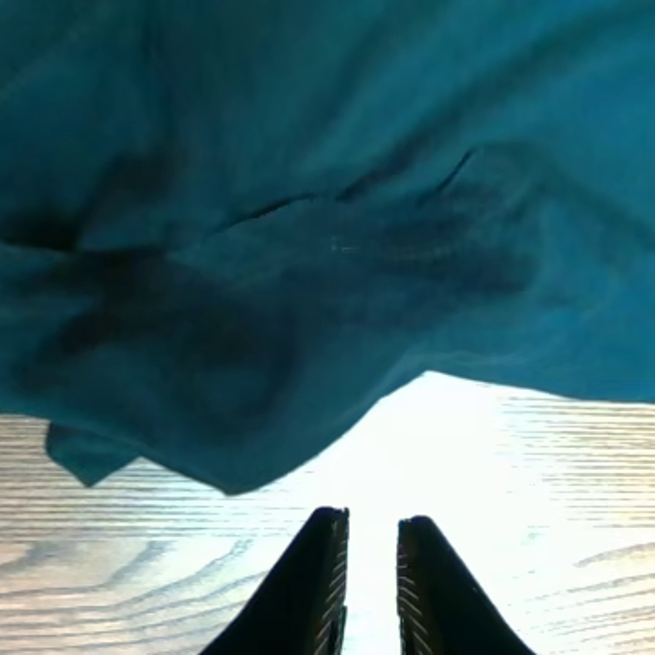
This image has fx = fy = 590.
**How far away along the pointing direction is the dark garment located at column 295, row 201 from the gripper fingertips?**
Looks like 93mm.

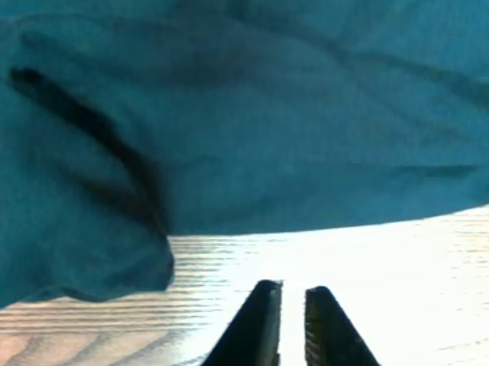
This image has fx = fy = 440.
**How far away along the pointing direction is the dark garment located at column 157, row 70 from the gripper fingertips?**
Looks like 107mm.

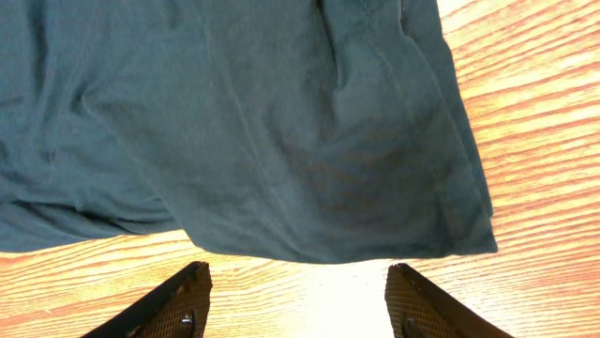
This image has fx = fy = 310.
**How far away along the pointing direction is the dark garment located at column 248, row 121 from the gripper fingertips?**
Looks like 127mm.

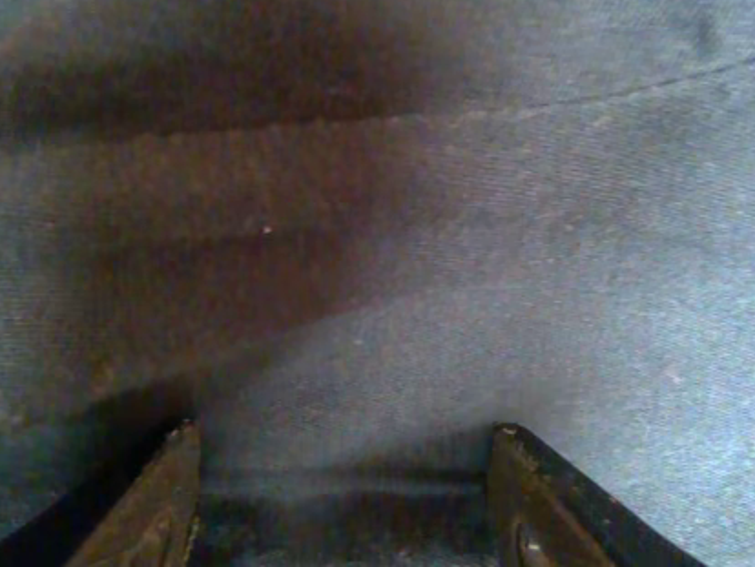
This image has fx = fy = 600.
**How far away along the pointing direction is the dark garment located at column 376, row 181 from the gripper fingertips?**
Looks like 13mm.

